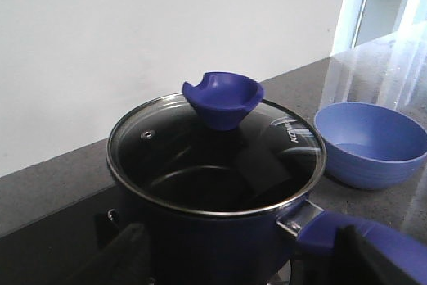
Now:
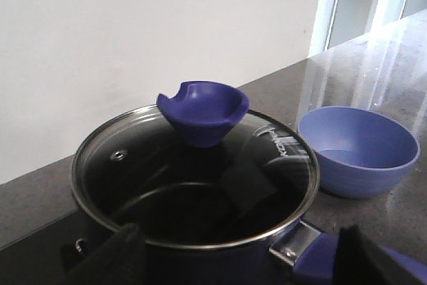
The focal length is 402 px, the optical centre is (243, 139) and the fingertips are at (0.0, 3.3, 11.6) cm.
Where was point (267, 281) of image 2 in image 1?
[275, 251]
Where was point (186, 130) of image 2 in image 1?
[207, 114]
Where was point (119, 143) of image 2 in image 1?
[149, 125]
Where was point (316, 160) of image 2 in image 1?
[324, 147]
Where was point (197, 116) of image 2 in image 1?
[217, 102]
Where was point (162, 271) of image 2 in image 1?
[182, 233]
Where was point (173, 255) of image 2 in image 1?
[190, 219]
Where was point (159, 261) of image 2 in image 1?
[179, 224]
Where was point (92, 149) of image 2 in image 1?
[125, 129]
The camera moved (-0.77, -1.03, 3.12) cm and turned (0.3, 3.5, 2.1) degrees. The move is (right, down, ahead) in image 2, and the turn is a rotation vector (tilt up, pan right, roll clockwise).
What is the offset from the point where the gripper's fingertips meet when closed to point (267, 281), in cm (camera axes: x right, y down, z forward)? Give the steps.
Same point in image 1: (275, 251)
Lens distortion: small
Corrected for the turn = (275, 251) rotated by (-0.3, -3.5, -2.1) degrees = (255, 252)
Parallax in y = 252 - 281 = -29 px
Pixels from centre = 252 - 139 = 113 px
Depth = (focal length · move down - pixels from centre · move ahead) / parallax = (402 · (-1.03) - 113 · 3.12) / (-29) = (-414.06 - 352.56) / (-29) = -766.62 / (-29) = 26.4 cm
Right of the camera = (x - centre x) · depth / focal length = (267 - 243) · 26.4 / 402 = 1.6 cm
Down from the camera = (y - centre y) · depth / focal length = (281 - 139) · 26.4 / 402 = 9.3 cm
Offset = (right, down, depth) - fingertips = (1.6, 9.3, 26.4) - (0.0, 3.3, 11.6) = (1.6, 6.0, 14.8) cm
If I closed now, would that point be between the fingertips? no
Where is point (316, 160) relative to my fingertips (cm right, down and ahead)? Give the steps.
Same point in image 1: (324, 147)
Lens distortion: small
Corrected for the turn = (324, 147) rotated by (-0.3, -3.5, -2.1) degrees = (299, 147)
Parallax in x = 299 - 316 = -17 px
Pixels from centre = 299 - 243 = 56 px
Depth = (focal length · move right - pixels from centre · move ahead) / parallax = (402 · (-0.77) - 56 · 3.12) / (-17) = (-309.54 - 174.72) / (-17) = -484.26 / (-17) = 28.5 cm
Right of the camera = (x - centre x) · depth / focal length = (316 - 243) · 28.5 / 402 = 5.2 cm
Down from the camera = (y - centre y) · depth / focal length = (160 - 139) · 28.5 / 402 = 1.5 cm
Offset = (right, down, depth) - fingertips = (5.2, 1.5, 28.5) - (0.0, 3.3, 11.6) = (5.2, -1.8, 16.9) cm
If I closed now, would that point be between the fingertips? no
